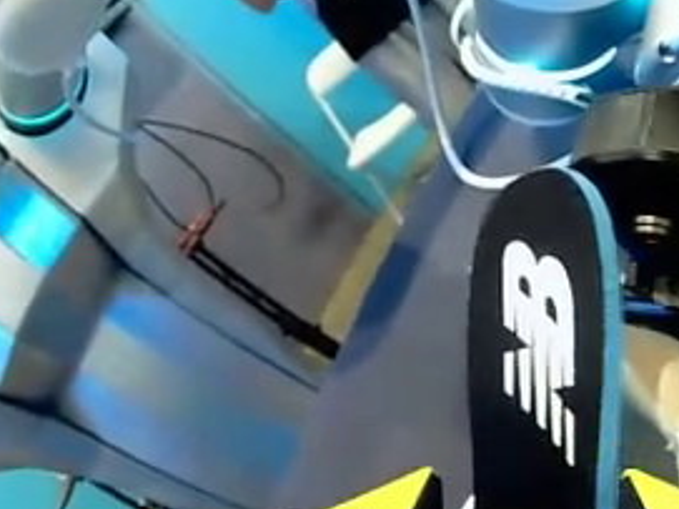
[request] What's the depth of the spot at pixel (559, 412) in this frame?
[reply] around 0.12 m
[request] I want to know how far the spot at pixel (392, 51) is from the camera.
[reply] around 1.27 m
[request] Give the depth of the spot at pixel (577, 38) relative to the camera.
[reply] around 0.26 m
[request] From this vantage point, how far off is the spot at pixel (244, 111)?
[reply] around 2.38 m
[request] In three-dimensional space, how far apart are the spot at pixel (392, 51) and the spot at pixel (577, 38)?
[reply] around 1.08 m
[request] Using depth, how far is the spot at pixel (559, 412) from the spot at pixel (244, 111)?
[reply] around 2.42 m
